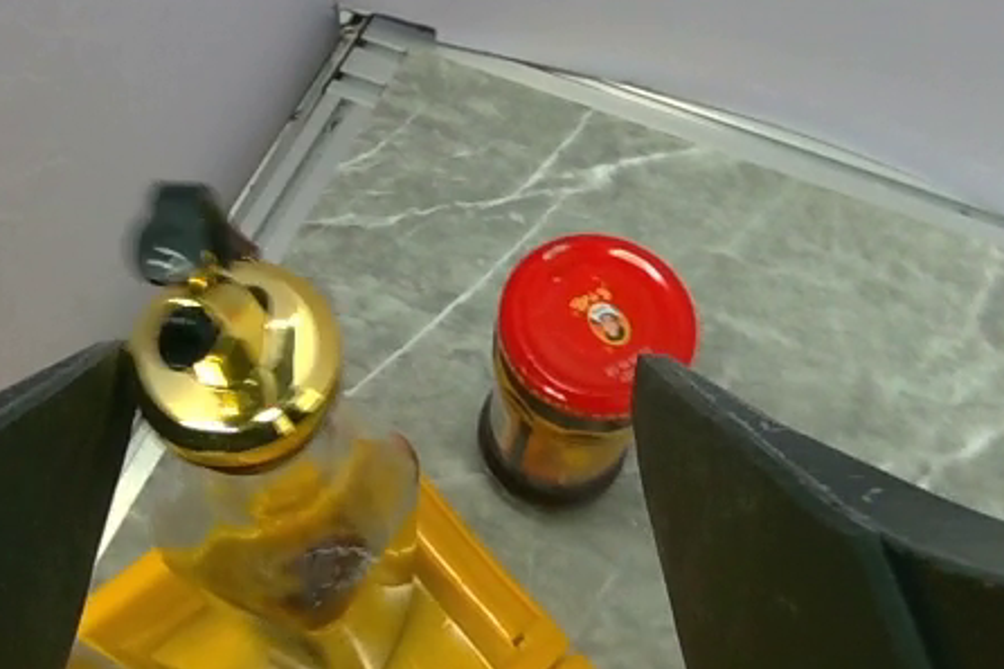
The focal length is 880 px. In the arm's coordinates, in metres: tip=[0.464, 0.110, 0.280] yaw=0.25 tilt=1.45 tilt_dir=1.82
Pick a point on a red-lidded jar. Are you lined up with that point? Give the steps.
Red-lidded jar: at (593, 302)
Where the gripper would land if lowered straight down: (391, 632)
Error right in the image ~ 0.066 m
Error up in the image ~ 0.084 m
Image right, in the arm's axes = (cos(yaw), sin(yaw)) = (cos(0.25), sin(0.25)) = (0.969, 0.247)
Image up, in the arm's axes = (-sin(yaw), cos(yaw)) = (-0.247, 0.969)
Move = error right * image right + error up * image up = 0.066 * (0.969, 0.247) + 0.084 * (-0.247, 0.969) = (0.043, 0.098) m
New position = tip + move = (0.464, 0.110) + (0.043, 0.098) = (0.507, 0.208) m
Distance to move = sqrt(0.043**2 + 0.098**2) = 0.107 m
Lined up (within 0.02 m)? 0.107 >= 0.02, so no
